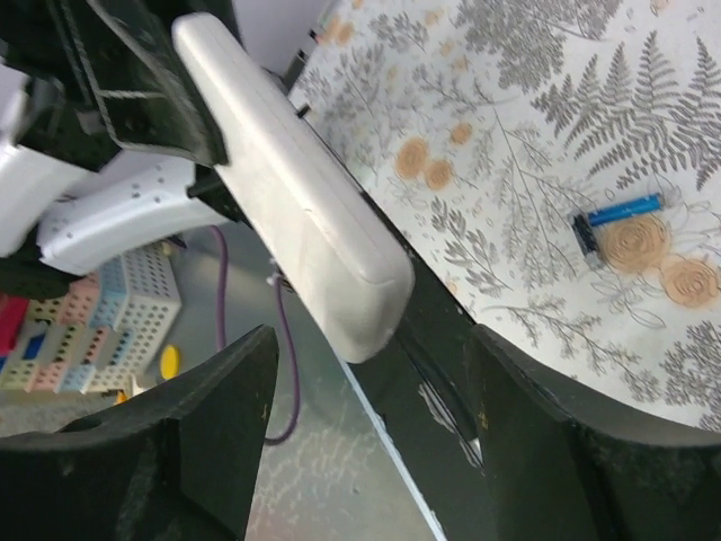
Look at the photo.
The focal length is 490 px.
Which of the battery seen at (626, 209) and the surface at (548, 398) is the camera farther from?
The battery seen at (626, 209).
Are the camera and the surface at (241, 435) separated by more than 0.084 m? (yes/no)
Yes.
